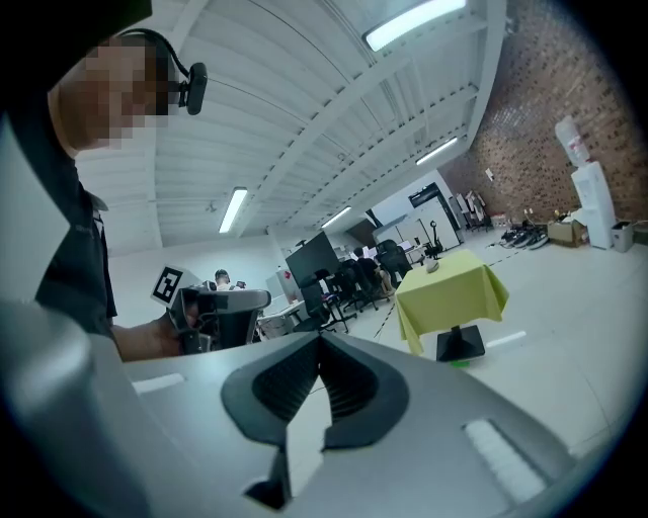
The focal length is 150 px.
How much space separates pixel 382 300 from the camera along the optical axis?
3073 mm

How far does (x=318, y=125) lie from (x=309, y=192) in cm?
186.2

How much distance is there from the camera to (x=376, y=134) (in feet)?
7.32

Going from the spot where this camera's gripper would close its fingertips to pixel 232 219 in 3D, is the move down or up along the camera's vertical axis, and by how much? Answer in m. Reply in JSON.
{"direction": "up", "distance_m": 0.686}

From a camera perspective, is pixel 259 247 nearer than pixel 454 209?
Yes

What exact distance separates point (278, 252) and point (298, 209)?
4.162 feet

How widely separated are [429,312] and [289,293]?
2367mm

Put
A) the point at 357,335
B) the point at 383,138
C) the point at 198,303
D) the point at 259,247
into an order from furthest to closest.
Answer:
the point at 259,247 → the point at 383,138 → the point at 357,335 → the point at 198,303

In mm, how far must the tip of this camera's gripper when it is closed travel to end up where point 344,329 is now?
2677

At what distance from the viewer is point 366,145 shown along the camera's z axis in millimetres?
2470

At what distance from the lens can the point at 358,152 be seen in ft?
8.61

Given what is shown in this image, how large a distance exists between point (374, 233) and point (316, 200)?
276.7cm

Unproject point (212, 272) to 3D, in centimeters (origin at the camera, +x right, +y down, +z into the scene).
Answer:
(-230.1, 32.1, 276.6)

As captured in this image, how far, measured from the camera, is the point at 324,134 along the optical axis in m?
1.92

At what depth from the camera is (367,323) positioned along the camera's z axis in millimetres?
2384

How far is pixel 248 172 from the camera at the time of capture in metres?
2.03

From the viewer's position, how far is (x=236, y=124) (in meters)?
1.24

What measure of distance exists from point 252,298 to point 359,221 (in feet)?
18.29

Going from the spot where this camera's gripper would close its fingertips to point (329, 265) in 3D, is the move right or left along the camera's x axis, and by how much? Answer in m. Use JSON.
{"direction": "right", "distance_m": 0.122}

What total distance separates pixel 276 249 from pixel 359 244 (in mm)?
3086

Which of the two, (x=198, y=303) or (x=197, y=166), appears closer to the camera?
(x=198, y=303)

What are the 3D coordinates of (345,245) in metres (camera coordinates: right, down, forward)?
(0.810, -0.421, 5.317)

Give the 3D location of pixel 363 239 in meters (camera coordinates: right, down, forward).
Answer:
(1.517, -0.664, 5.485)

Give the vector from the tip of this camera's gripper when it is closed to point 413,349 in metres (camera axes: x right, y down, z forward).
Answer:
(0.676, 0.628, 0.820)

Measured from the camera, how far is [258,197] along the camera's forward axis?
2588 millimetres

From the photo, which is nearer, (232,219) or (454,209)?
(232,219)

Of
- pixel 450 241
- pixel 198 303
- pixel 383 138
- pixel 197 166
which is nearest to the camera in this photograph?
pixel 198 303
